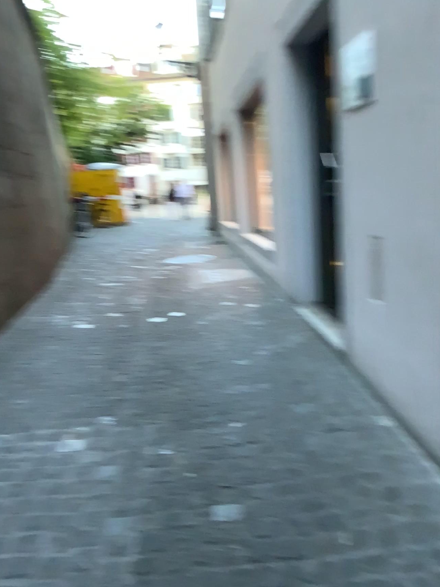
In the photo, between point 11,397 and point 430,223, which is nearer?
point 430,223

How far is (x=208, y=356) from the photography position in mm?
3681

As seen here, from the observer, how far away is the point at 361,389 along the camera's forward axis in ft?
9.45

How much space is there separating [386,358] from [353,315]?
34 centimetres

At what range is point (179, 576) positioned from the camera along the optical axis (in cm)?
171

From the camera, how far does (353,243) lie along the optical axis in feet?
7.83

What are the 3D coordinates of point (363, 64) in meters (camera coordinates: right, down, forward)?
(0.57, -0.90, 2.12)

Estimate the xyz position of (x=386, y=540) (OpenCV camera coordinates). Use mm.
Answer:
(545, 806, 1765)

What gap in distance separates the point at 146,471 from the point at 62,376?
135cm

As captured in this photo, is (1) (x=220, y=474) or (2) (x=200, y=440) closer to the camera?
(1) (x=220, y=474)

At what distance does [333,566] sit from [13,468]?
1.45 m

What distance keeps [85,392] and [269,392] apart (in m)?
1.09

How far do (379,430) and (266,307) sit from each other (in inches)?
95.0

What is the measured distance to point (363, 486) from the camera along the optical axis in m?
2.06

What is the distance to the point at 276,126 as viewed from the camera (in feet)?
14.3

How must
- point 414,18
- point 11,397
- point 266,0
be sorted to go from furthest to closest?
point 266,0, point 11,397, point 414,18

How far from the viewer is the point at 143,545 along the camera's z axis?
1.87 metres

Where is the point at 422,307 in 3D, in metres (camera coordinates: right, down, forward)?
(0.70, 0.05, 1.86)

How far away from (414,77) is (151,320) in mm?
3246

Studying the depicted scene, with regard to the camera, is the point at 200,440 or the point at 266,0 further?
the point at 266,0

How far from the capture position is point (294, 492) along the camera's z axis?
6.79ft

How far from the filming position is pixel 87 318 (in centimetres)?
481

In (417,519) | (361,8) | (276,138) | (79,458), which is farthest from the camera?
(276,138)
